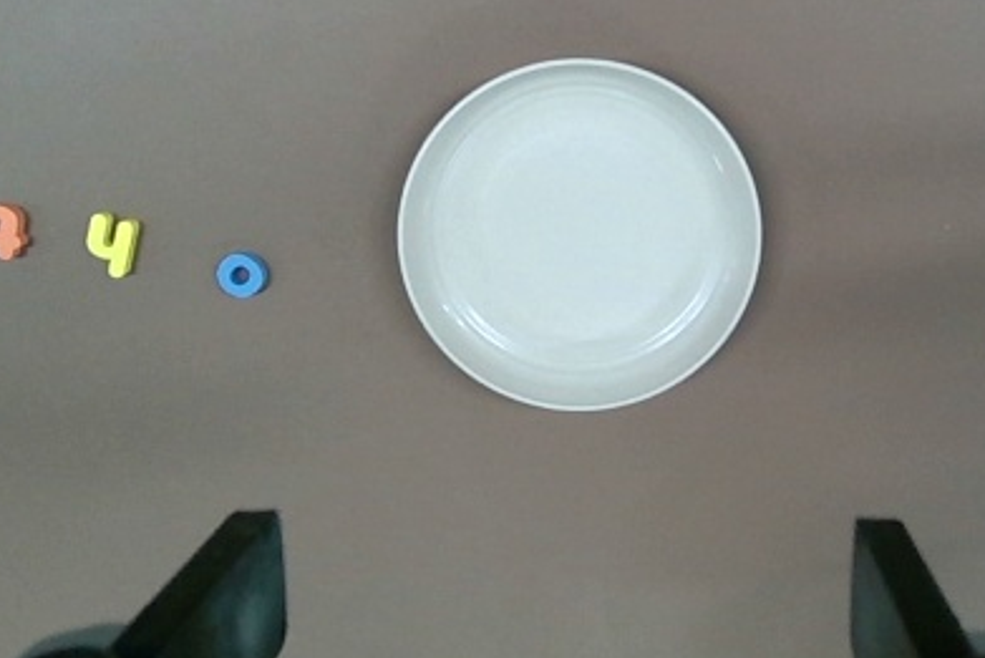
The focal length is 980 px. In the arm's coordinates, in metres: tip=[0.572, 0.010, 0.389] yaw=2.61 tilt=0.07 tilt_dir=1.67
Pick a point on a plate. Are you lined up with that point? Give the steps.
Plate: at (580, 225)
Spot straight below the gripper: (587, 175)
Error right in the picture ≈ -0.005 m
Error up in the picture ≈ -0.029 m
Picture right, in the arm's axes = (cos(yaw), sin(yaw)) = (cos(2.61), sin(2.61)) = (-0.862, 0.507)
Picture up, in the arm's axes = (-sin(yaw), cos(yaw)) = (-0.507, -0.862)
Move = error right × picture right + error up × picture up = -0.005 × (-0.862, 0.507) + (-0.029) × (-0.507, -0.862) = (0.019, 0.022) m
Goal = tip + move = (0.572, 0.010) + (0.019, 0.022) = (0.591, 0.032) m
Length of the move = √(0.019² + 0.022²) = 0.029 m
Lined up (within 0.02 m)? 0.029 ≥ 0.02, so no
